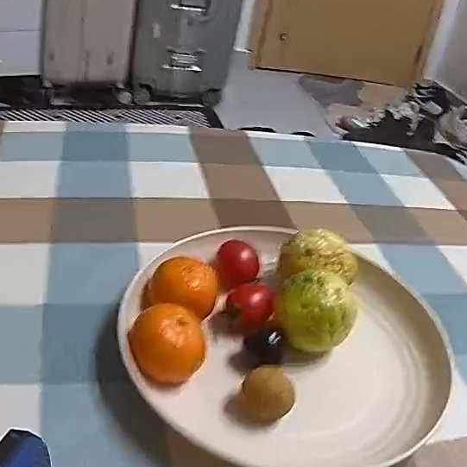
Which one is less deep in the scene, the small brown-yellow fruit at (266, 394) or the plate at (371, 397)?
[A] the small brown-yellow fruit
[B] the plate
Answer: [A] the small brown-yellow fruit
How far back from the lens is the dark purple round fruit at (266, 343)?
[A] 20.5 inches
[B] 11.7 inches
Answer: [B] 11.7 inches
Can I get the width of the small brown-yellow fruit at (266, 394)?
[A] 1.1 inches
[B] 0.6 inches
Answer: [A] 1.1 inches
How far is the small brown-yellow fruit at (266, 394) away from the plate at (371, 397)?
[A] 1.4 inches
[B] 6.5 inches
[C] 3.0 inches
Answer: [C] 3.0 inches
